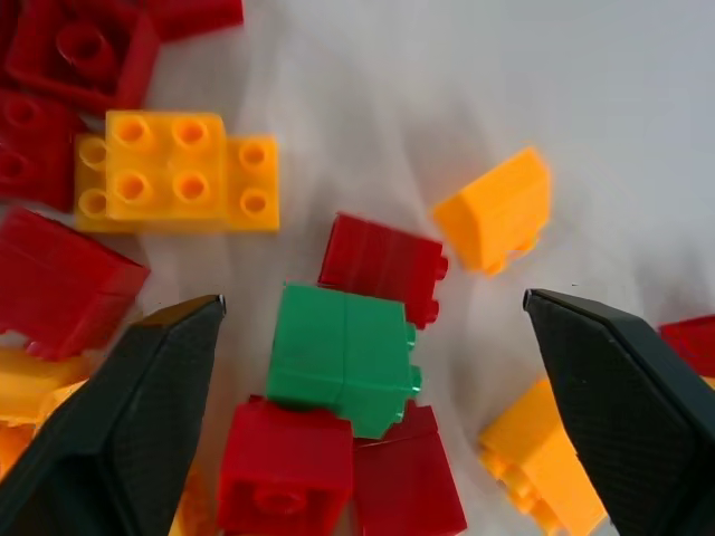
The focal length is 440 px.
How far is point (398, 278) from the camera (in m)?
0.13
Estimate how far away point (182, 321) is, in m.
0.08
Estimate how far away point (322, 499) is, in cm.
9.3
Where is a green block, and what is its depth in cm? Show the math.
Pixel: (343, 345)
Opposite edges: (273, 350), (420, 377)
Size in pixels = √((420 - 273)² + (377 - 350)²) = 149 px
Real size ≈ 3.7 cm
Depth = focal length · real size / size in pixels = 440 · 3.7 / 149 = 10.9 cm
